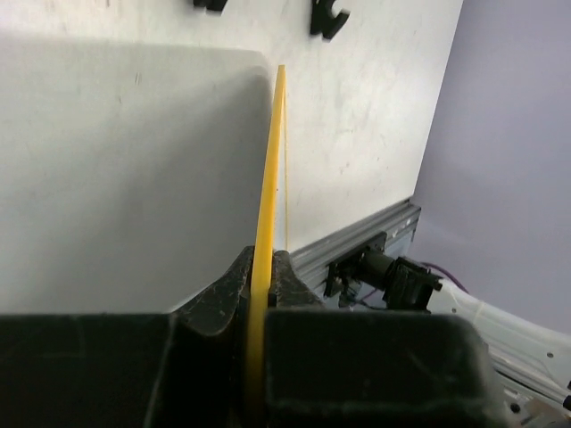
Point (x=287, y=28) lies at roughly 33 cm from the camera.
Point (x=18, y=235) lies at roughly 21 cm from the camera.
Point (x=280, y=273) lies at roughly 11 cm from the camera.
Point (x=446, y=111) lies at roughly 74 cm from the camera.
Point (x=361, y=187) lies at roughly 56 cm from the camera.
